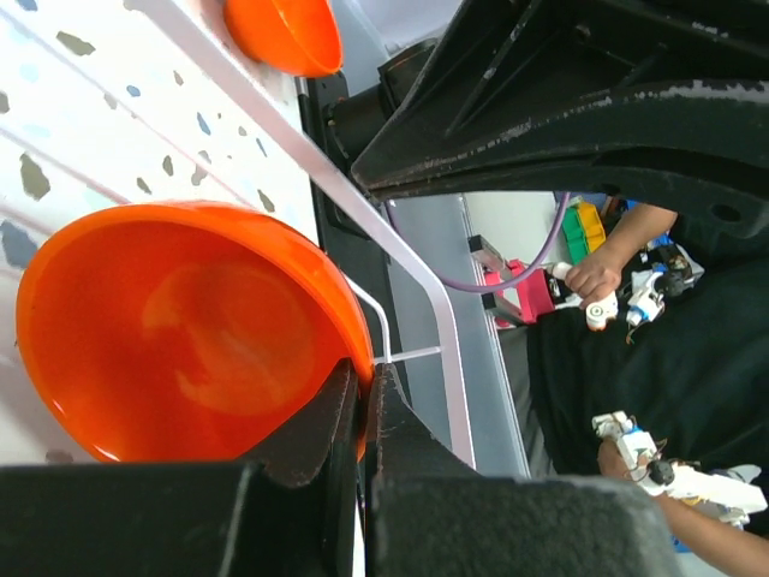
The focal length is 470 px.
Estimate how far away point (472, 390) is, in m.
0.66
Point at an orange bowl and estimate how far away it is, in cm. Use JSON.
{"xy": [180, 325], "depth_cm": 17.6}
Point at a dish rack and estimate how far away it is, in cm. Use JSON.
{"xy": [201, 36], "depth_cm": 12.8}
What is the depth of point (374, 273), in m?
0.46
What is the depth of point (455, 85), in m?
0.15
